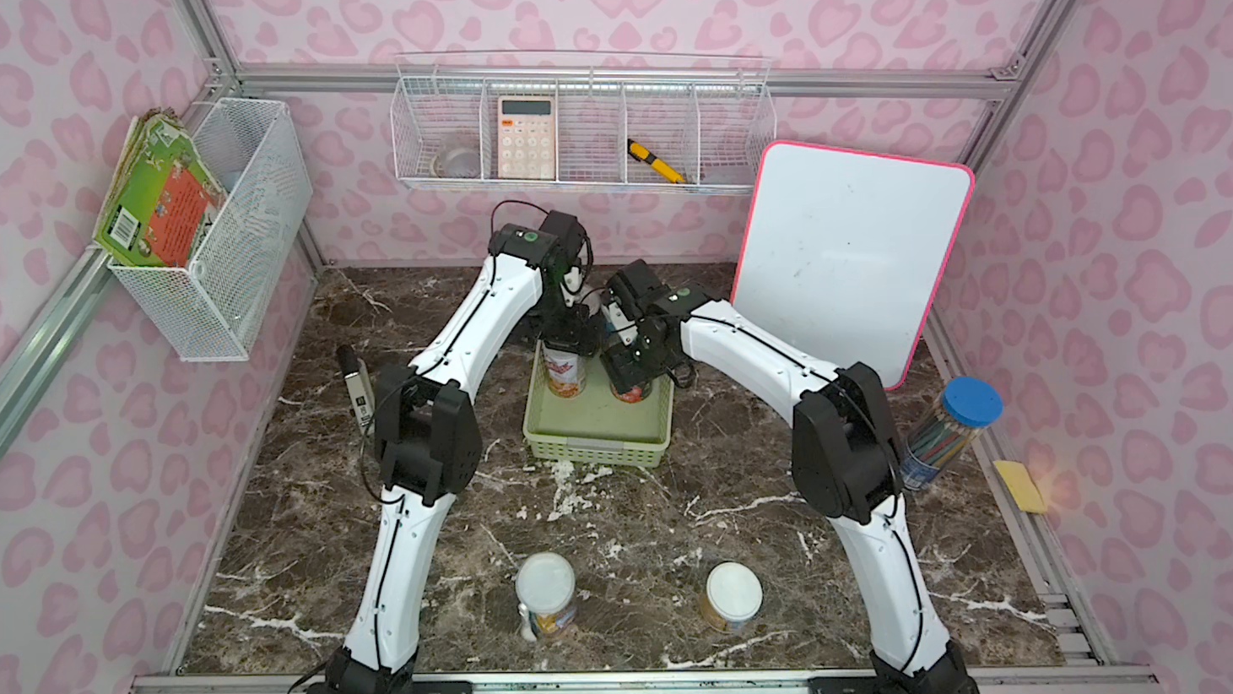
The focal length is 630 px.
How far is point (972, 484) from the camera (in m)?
0.94
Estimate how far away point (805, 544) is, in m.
0.88
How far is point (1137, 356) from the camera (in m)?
0.80
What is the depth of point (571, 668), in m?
0.79
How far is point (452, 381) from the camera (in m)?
0.60
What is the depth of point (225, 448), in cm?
98.3
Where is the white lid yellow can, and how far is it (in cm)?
(546, 582), 71.7 cm
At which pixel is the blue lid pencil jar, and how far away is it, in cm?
(970, 403), 79.6 cm
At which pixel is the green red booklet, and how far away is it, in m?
(162, 195), 0.744 m
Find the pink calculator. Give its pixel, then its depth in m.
(527, 122), 0.965 m
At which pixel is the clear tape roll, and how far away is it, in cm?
(465, 164), 99.2 cm
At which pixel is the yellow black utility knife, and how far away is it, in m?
(638, 153), 1.007 m
